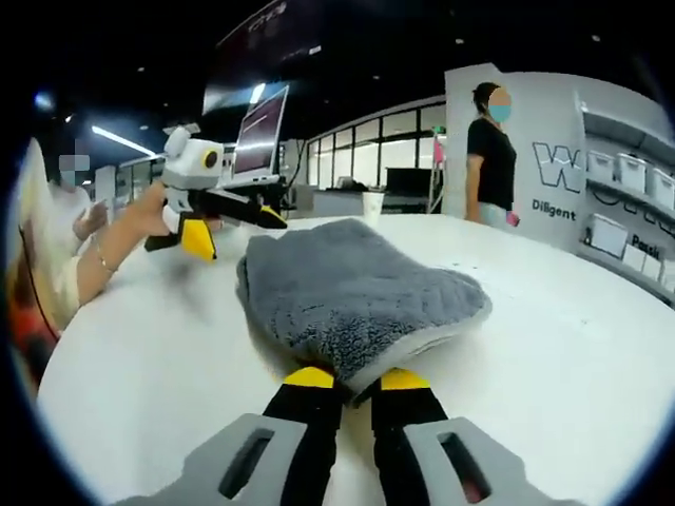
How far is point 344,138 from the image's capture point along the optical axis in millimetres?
4870

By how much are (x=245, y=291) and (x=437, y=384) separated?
21.5 centimetres

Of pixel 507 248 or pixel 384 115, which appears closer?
pixel 507 248

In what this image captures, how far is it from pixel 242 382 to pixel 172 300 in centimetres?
16.0

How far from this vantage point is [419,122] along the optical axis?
3.243 m

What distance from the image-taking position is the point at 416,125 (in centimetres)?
331.9

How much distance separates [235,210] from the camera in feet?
0.888

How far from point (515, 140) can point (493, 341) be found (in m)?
2.680

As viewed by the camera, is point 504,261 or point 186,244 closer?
point 186,244

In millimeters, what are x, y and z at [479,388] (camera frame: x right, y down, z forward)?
(87, 85, 114)

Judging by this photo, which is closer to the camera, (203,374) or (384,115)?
(203,374)

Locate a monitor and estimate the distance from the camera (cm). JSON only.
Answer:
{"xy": [258, 143], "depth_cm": 51.5}

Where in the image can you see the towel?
[348, 289]

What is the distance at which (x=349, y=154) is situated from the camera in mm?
4883

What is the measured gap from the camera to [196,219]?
0.539ft

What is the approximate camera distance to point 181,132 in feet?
0.559

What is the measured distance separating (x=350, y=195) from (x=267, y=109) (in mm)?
1851

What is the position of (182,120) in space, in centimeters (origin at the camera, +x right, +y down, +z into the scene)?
(-348.9, -297.5, 293.3)

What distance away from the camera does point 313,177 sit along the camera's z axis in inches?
234.45
